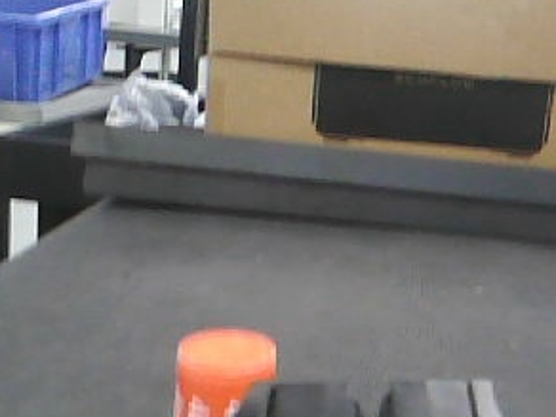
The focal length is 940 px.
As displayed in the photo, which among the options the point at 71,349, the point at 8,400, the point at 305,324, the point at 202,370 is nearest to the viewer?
the point at 202,370

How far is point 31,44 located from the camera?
1.623m

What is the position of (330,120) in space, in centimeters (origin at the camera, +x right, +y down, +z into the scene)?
(5.4, -9.1, 97.3)

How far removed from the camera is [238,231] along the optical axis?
929mm

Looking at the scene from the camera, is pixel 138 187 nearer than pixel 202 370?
No

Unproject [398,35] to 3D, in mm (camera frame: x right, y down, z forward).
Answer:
(122, -175, 939)

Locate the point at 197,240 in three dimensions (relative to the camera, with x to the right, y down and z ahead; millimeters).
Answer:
(-75, 30, 895)

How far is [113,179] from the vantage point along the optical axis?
3.282 ft

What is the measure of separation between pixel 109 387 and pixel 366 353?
0.176 m

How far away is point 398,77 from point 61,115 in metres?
0.912

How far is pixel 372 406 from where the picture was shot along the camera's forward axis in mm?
576

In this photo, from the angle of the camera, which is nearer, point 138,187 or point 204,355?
point 204,355

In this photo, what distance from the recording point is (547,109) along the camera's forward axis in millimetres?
946

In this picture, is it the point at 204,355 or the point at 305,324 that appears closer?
the point at 204,355

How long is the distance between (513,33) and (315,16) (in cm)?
20.0

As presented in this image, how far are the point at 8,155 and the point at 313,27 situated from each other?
26.31 inches

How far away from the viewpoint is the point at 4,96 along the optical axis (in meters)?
1.635

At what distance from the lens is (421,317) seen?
72.7 cm

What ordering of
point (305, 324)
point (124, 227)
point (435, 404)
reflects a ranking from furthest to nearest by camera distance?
point (124, 227) → point (305, 324) → point (435, 404)

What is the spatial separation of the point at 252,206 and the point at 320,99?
5.20 inches

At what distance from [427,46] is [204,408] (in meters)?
0.601

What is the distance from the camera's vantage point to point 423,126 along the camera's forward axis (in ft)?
3.165

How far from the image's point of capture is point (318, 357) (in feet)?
2.109
